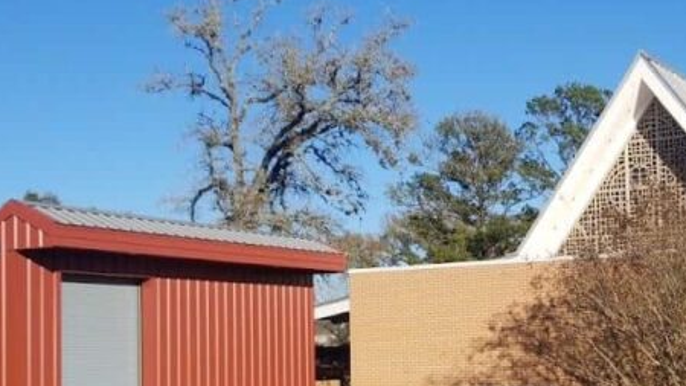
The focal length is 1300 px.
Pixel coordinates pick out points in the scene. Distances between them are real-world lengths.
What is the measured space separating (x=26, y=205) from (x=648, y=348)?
8600 millimetres

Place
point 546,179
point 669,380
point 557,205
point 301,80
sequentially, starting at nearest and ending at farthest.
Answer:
point 669,380
point 557,205
point 301,80
point 546,179

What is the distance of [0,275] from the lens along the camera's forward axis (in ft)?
59.9

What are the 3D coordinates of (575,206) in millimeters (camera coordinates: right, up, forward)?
(4461, -254, 24651)

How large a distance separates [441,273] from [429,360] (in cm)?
158

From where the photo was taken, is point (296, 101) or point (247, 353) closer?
point (247, 353)

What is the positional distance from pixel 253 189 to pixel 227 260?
22.3 m

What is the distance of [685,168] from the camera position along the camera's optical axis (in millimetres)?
24277

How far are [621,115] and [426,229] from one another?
30620 mm

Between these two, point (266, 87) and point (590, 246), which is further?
point (266, 87)

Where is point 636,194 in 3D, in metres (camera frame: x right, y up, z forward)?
(4.75, -0.01, 20.72)

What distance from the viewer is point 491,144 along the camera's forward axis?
188ft

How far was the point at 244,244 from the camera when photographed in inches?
845

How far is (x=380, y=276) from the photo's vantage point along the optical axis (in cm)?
2401

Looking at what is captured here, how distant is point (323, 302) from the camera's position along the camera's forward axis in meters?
27.9

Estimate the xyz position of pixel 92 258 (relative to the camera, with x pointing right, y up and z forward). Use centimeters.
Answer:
(-354, -94, 1887)

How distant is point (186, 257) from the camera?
1998 cm

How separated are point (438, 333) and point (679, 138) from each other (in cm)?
607

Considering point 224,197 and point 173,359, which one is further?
point 224,197

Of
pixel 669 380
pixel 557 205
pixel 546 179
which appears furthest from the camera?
pixel 546 179

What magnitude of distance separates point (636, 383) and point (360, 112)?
2814 centimetres

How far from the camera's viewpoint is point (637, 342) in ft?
51.6

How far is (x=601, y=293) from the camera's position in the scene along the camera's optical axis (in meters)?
16.2
